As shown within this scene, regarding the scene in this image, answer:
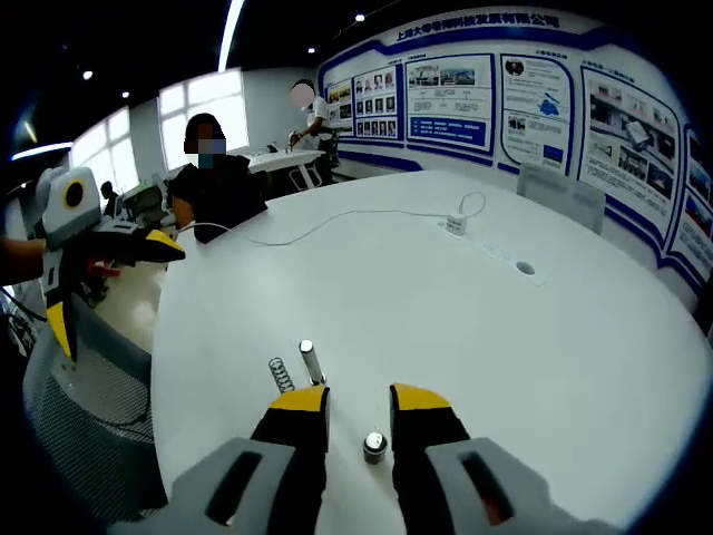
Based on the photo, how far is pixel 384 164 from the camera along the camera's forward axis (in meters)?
3.071

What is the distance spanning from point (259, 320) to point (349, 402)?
0.161 metres

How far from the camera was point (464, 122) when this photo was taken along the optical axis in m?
1.776

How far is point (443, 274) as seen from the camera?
344 mm

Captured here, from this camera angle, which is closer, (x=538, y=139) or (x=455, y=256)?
(x=455, y=256)

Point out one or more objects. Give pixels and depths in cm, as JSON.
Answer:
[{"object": "sprung pin", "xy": [375, 449], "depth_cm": 11.4}]

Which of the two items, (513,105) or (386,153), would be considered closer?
(513,105)

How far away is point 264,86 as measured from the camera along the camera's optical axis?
3.033m

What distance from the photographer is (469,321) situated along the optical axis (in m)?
0.265

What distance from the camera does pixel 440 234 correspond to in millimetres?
457

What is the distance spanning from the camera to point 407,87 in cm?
207.7

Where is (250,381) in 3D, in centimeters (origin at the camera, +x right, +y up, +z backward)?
(-11.5, -11.0, -20.7)

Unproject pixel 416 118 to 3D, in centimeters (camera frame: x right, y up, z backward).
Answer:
(64.7, 183.2, -223.8)

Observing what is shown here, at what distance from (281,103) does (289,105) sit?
0.548 feet

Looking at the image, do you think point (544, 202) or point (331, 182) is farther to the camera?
point (331, 182)

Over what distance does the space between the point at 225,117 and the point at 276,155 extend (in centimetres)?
234.1

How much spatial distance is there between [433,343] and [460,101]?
2458 mm

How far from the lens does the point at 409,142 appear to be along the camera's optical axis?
8.206 feet
